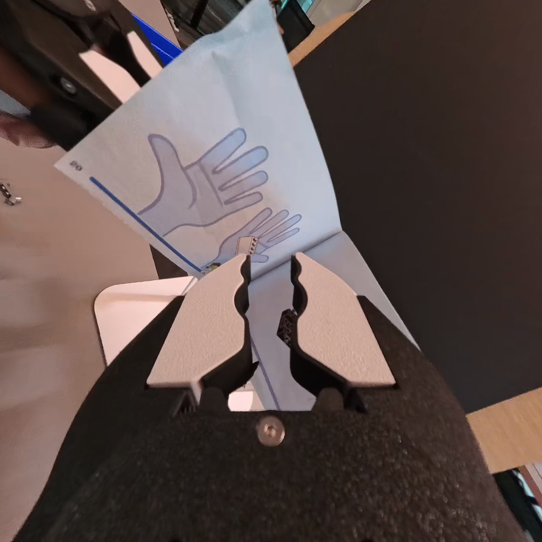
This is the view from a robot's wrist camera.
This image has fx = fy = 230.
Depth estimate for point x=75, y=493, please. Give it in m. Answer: 0.044 m.
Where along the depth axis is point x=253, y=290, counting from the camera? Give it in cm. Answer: 18.3 cm.
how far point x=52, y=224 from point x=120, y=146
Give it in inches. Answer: 10.9 in.
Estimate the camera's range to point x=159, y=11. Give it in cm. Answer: 67.8 cm.
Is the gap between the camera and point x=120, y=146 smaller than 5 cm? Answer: No.
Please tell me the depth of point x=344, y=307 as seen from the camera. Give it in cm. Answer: 8.8 cm.
